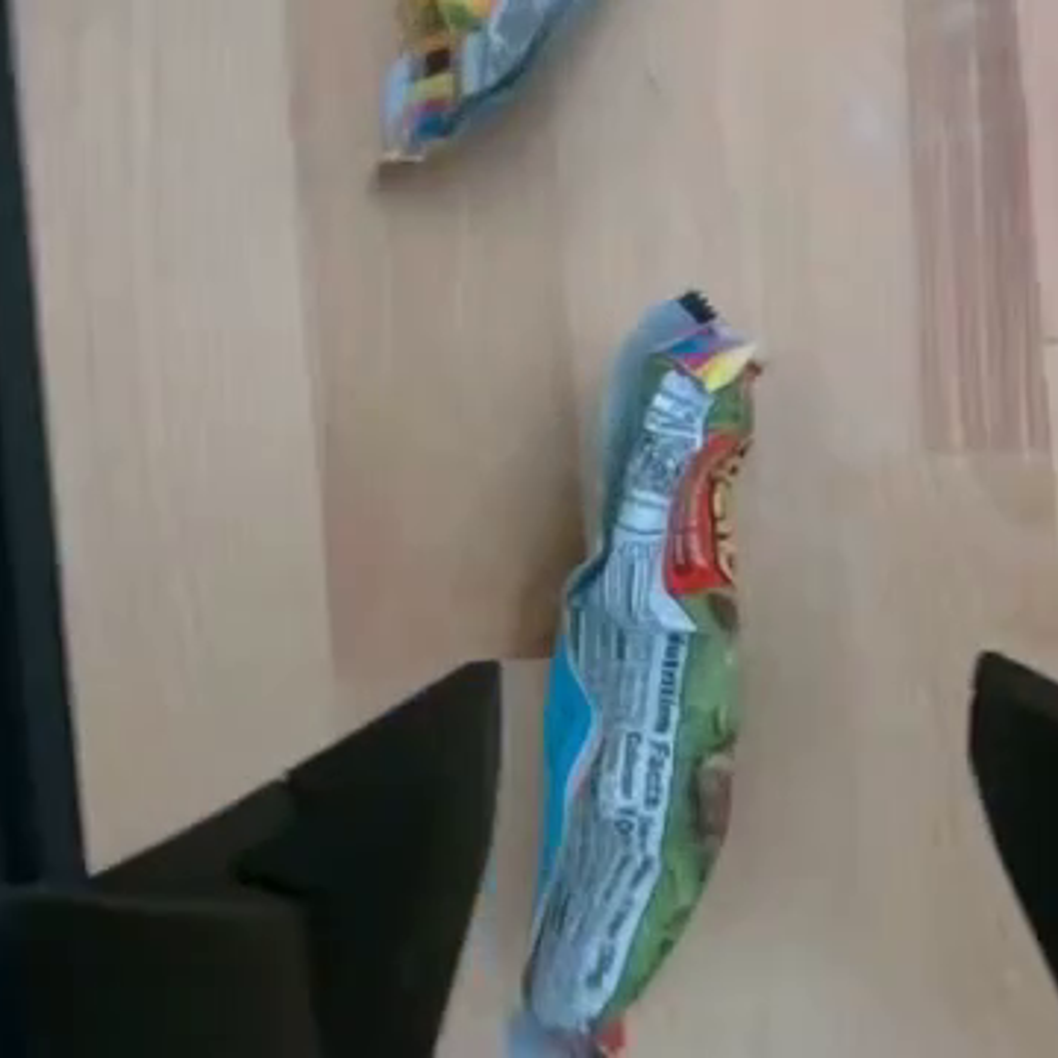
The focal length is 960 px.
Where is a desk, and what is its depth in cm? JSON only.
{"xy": [227, 442], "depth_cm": 16.5}
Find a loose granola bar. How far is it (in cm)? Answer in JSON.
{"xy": [645, 706], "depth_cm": 14.2}
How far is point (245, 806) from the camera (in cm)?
7.1
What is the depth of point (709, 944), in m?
0.18
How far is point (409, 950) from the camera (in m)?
0.08
